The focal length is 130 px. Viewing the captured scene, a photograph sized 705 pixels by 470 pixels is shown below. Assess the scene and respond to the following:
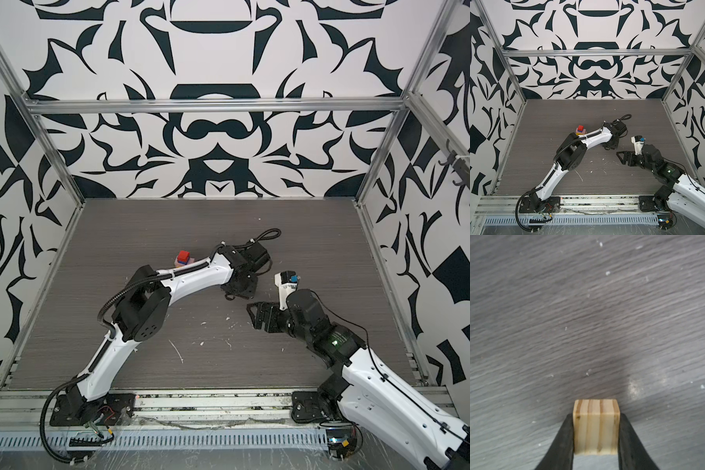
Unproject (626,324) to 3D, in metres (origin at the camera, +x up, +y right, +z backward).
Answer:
(0.017, 0.024, -0.080)

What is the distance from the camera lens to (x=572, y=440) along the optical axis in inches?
3.11

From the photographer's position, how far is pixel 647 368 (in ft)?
0.282

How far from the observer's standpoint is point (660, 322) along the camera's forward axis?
7.9 centimetres

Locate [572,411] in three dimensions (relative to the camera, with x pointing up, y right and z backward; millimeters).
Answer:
(-39, -10, -95)

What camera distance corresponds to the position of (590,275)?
0.242ft

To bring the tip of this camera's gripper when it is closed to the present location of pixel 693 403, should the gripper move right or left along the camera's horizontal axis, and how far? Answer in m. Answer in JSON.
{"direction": "right", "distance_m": 0.072}

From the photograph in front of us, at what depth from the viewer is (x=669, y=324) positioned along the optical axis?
79 millimetres

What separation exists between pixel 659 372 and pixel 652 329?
1.09 inches

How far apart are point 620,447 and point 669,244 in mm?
112

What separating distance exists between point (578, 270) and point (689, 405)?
0.113 m

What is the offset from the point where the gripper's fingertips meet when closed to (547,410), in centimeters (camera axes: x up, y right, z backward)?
(1.0, -3.2, 0.0)

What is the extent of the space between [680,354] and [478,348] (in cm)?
12.9

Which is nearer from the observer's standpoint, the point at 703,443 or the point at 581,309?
the point at 581,309

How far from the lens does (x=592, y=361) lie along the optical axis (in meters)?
0.086

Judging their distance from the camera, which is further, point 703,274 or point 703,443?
point 703,443

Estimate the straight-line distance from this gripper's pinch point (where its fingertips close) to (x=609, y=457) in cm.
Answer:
3.3

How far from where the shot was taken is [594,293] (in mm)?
76

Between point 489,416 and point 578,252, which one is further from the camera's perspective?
point 489,416

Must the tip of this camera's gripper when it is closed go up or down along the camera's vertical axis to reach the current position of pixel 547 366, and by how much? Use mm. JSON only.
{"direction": "up", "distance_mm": 40}

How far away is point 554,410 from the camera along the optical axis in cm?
9.6

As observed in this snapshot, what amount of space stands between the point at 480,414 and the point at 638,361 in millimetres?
115

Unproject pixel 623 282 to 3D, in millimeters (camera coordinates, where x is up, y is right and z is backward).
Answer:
(38, 21, -74)

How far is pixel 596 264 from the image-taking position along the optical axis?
7.2 cm
